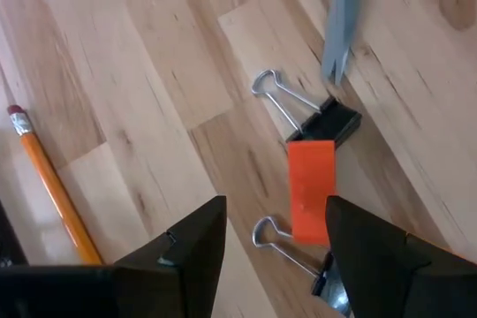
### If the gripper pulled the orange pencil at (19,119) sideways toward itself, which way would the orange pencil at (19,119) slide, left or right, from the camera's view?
right

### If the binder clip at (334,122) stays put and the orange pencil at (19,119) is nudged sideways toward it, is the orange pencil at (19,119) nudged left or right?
right

